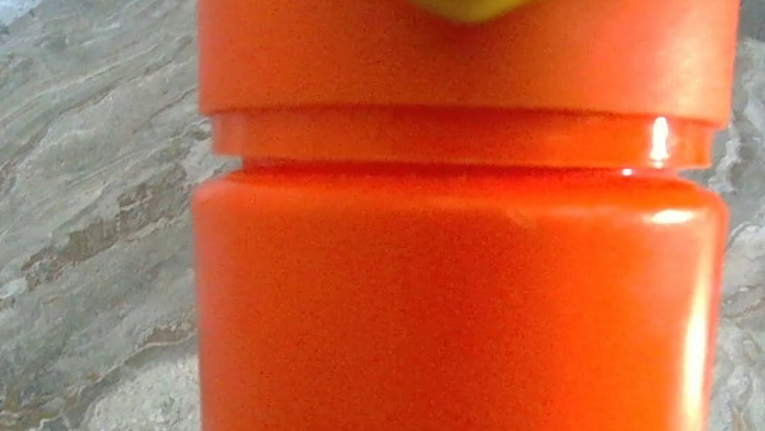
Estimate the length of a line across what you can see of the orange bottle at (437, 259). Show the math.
Actual size ~ 5.1 cm
Edges: (196, 259), (720, 259)
Size in the image = 720 - 196 = 524 px
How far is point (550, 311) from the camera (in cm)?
4.7
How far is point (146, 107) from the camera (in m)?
0.429
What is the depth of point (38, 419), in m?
0.296
